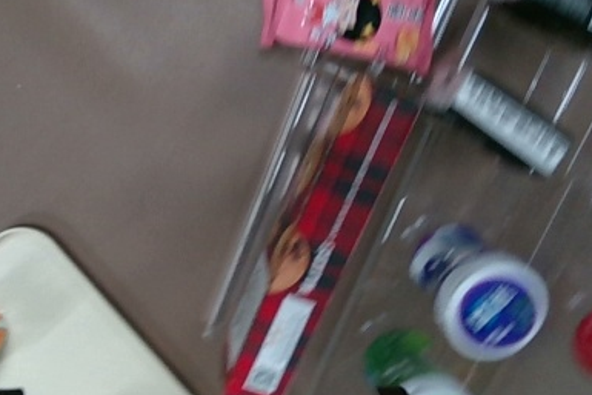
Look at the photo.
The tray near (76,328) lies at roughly 51.7 centimetres from the camera.
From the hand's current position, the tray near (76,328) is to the left.
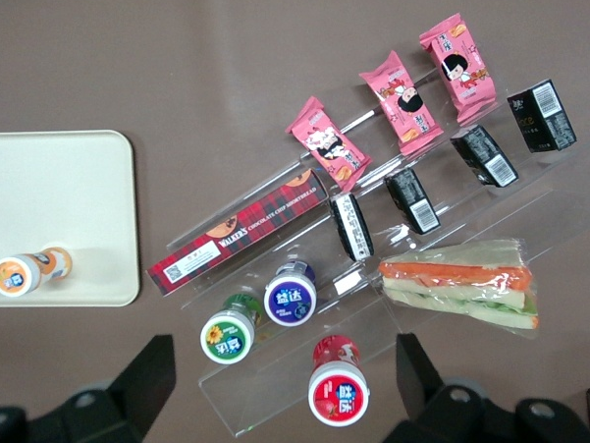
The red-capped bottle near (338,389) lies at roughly 33.7 centimetres from the camera.
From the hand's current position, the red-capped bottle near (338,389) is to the right.
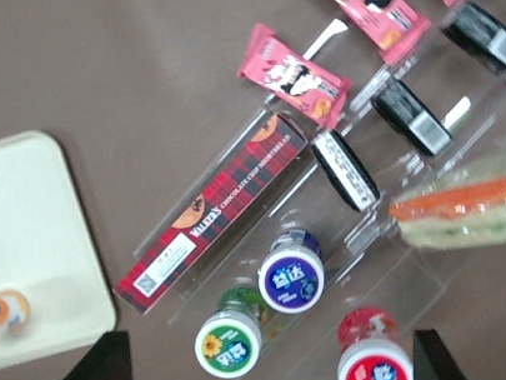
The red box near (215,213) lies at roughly 45.6 centimetres from the camera.
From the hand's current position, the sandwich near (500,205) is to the right.
